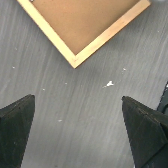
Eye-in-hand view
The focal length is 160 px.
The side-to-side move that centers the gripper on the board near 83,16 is 0.3 inches right.
